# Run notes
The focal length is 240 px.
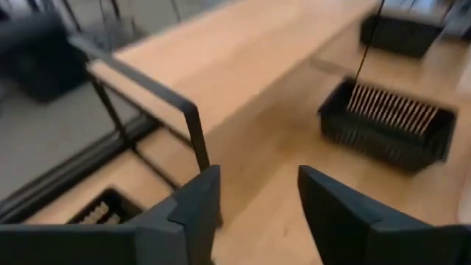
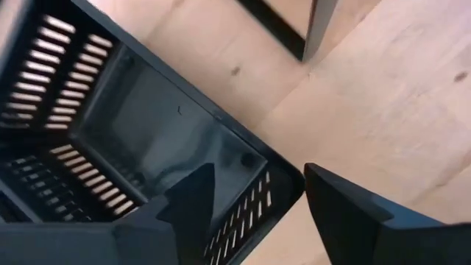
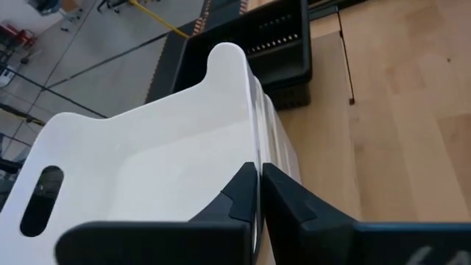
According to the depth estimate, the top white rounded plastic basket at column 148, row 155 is 24 cm from the camera.
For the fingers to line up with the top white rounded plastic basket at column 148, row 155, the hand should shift 10 cm left.
